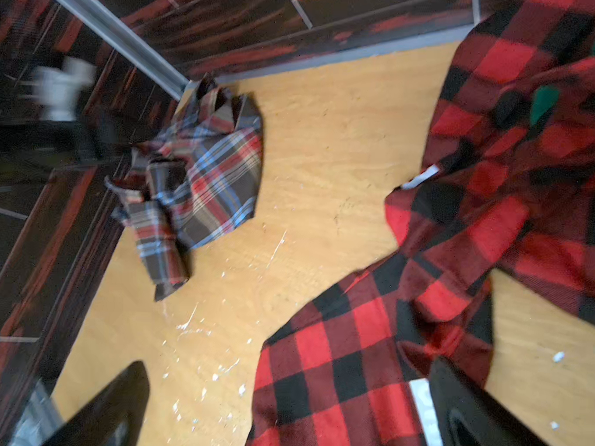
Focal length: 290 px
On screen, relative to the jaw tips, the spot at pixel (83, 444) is lower.
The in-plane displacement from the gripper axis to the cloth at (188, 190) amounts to 15.4 cm left and 11.7 cm down.
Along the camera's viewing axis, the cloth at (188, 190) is 50.1 cm out.
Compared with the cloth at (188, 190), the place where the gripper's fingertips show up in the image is lower.
